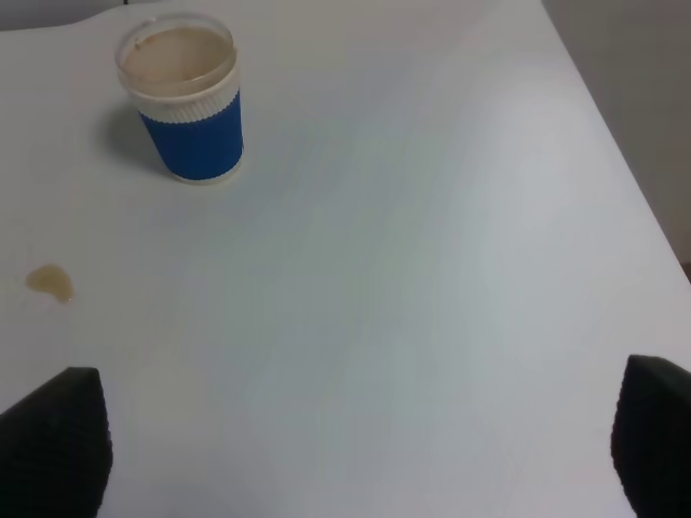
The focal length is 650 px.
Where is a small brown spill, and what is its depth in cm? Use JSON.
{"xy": [49, 280], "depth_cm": 41.2}
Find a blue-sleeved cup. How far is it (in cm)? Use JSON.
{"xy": [176, 59], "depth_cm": 43.8}
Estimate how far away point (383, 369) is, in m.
0.369
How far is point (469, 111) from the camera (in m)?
0.504
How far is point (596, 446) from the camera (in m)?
0.339
